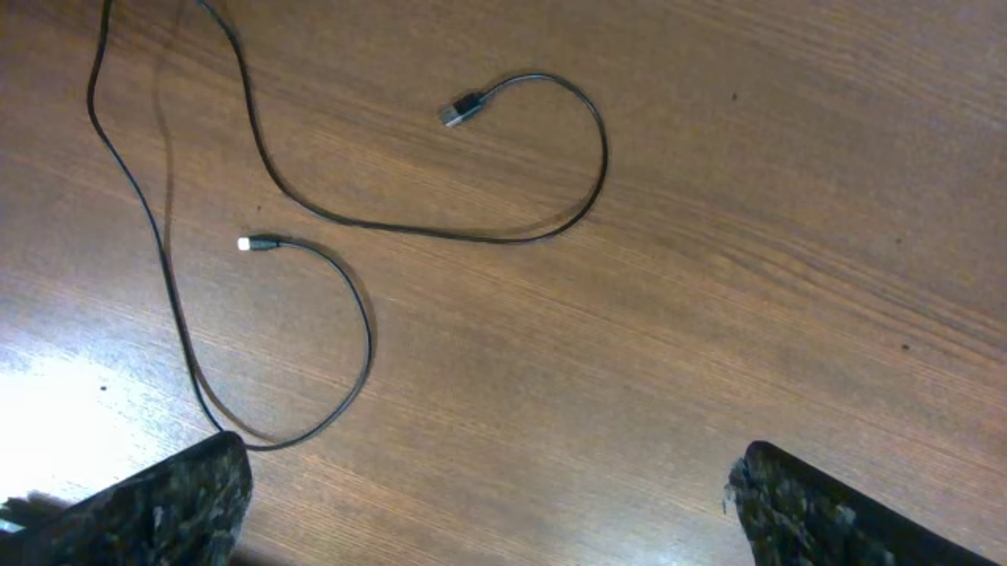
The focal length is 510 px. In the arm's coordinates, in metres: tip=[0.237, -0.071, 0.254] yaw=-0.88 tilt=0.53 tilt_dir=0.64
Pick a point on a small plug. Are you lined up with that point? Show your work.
Small plug: at (466, 107)
Going straight down, the gripper lands at: (492, 358)
Gap right in the image ~ -0.020 m
Gap up in the image ~ 0.180 m
Image right, in the arm's axes = (cos(yaw), sin(yaw)) = (cos(-0.88), sin(-0.88)) = (0.637, -0.771)
Image up, in the arm's axes = (-sin(yaw), cos(yaw)) = (0.771, 0.637)
Move = gap right * image right + gap up * image up = -0.020 * (0.637, -0.771) + 0.180 * (0.771, 0.637) = (0.126, 0.130) m
Target = tip + move = (0.237, -0.071) + (0.126, 0.130) = (0.363, 0.059) m
Length of the move = sqrt(0.126**2 + 0.130**2) = 0.181 m
Lined up (within 0.02 m)? 0.181 >= 0.02, so no
